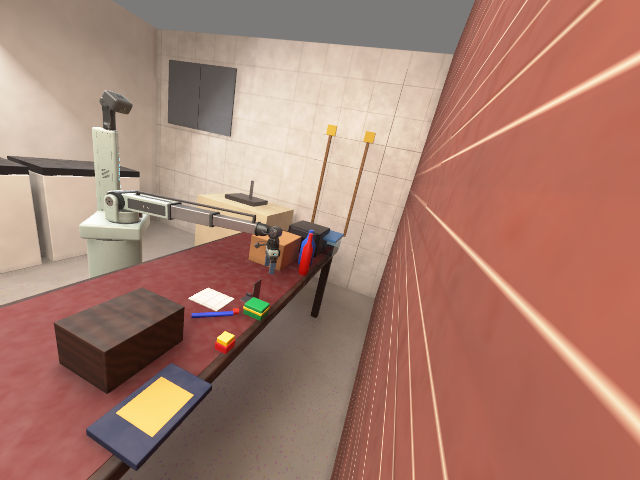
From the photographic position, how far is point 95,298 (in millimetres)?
961

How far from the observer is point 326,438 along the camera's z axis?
4.488 ft

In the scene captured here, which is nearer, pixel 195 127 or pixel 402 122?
pixel 402 122

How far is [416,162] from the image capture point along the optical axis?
257.1 centimetres

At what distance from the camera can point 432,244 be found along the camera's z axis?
1.606ft

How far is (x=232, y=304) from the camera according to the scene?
1.111 metres

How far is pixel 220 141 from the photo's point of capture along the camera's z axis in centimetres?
328.5

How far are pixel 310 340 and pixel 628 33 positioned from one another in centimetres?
221.3

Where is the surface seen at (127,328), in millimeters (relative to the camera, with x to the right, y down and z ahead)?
(-549, 252, 680)

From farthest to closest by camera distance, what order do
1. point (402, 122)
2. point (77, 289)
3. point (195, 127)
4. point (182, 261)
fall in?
point (195, 127)
point (402, 122)
point (182, 261)
point (77, 289)

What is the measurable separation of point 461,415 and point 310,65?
329.0 centimetres

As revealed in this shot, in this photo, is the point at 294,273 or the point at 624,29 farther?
the point at 294,273

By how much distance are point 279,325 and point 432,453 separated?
212.3 cm

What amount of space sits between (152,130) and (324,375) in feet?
13.318

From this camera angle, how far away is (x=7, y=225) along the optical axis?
2.006m

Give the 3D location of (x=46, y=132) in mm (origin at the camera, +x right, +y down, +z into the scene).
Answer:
(-2917, -1147, 2545)

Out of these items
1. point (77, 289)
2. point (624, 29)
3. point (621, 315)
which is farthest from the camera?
point (77, 289)

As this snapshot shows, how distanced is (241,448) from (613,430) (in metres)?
1.617

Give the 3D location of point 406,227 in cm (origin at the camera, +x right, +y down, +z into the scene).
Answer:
(49.8, -7.2, 137.4)

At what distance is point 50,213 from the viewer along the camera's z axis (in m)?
2.235

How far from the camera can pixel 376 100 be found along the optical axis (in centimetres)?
256.3

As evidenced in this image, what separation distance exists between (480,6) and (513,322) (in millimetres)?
1546

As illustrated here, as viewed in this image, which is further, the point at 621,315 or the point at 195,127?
the point at 195,127
